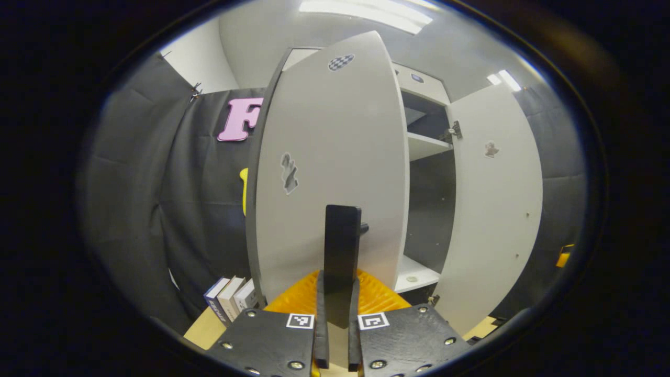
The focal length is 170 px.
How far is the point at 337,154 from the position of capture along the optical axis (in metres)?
0.188

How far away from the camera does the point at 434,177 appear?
0.499m

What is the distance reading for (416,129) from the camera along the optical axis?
576 millimetres

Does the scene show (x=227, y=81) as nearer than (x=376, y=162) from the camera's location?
No

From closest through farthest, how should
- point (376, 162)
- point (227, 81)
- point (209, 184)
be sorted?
1. point (376, 162)
2. point (209, 184)
3. point (227, 81)

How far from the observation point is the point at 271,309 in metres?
0.074

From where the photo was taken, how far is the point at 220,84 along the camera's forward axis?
1.301 m

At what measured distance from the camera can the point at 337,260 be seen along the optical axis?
12.7 centimetres

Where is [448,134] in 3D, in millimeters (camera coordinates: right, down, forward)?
(353, -197, 395)

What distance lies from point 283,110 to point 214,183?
69.2cm

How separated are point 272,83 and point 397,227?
40.9 centimetres

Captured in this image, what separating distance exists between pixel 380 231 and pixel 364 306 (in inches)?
3.51

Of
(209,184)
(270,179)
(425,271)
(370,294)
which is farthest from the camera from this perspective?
(209,184)

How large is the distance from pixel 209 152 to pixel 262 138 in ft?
2.239

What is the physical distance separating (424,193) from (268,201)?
0.528 meters

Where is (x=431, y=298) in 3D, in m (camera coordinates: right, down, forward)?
(0.332, 0.412, 0.379)

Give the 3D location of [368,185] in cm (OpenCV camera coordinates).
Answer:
(3.6, -0.7, 16.8)

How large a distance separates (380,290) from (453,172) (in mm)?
468

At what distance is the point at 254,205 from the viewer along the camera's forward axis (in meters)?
0.284

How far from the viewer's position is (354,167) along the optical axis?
176 millimetres

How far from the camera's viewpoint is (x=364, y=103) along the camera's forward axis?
17.4 cm

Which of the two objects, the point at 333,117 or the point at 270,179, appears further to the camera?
the point at 270,179

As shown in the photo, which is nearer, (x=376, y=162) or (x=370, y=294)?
(x=370, y=294)
